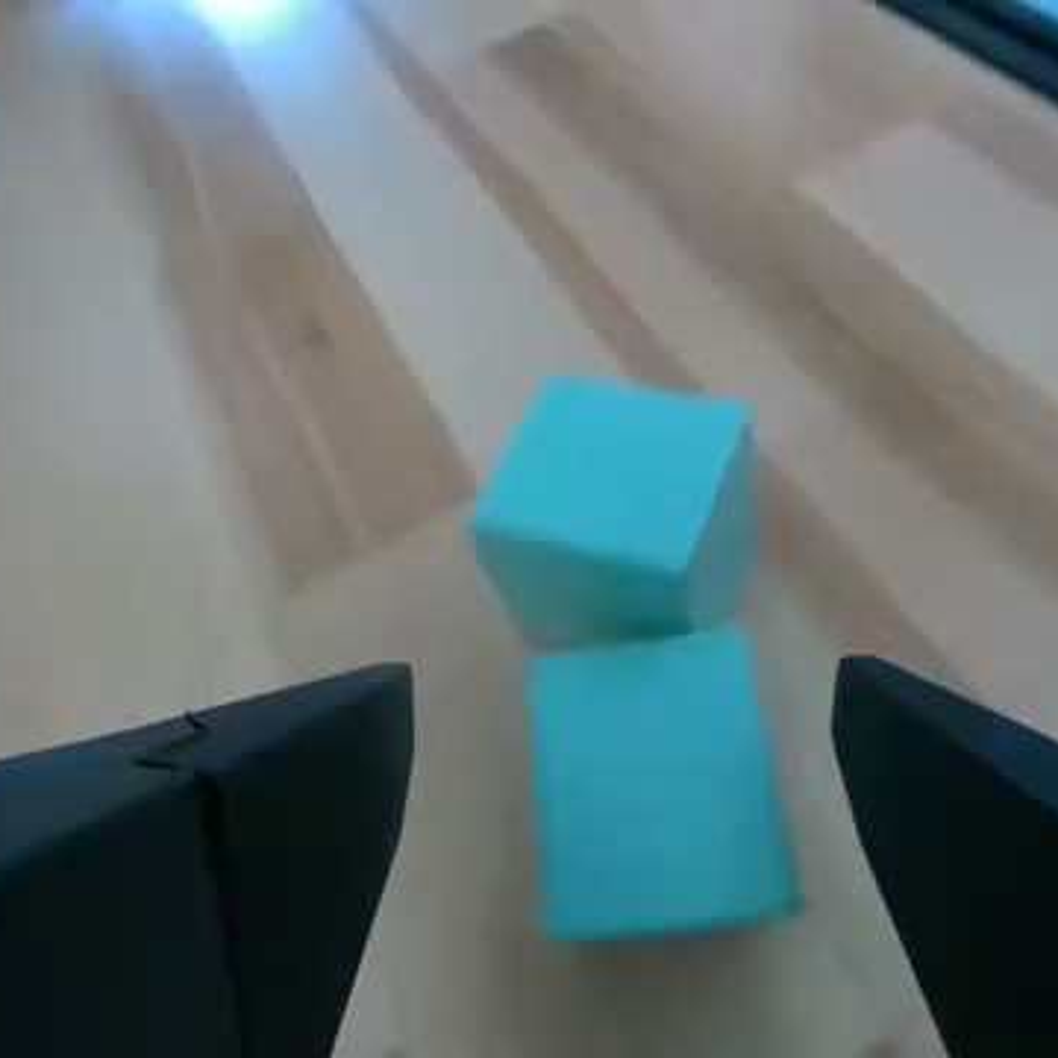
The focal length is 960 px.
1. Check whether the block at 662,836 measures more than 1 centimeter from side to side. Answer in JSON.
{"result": true}
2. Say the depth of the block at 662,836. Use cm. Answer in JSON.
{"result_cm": 10.5}
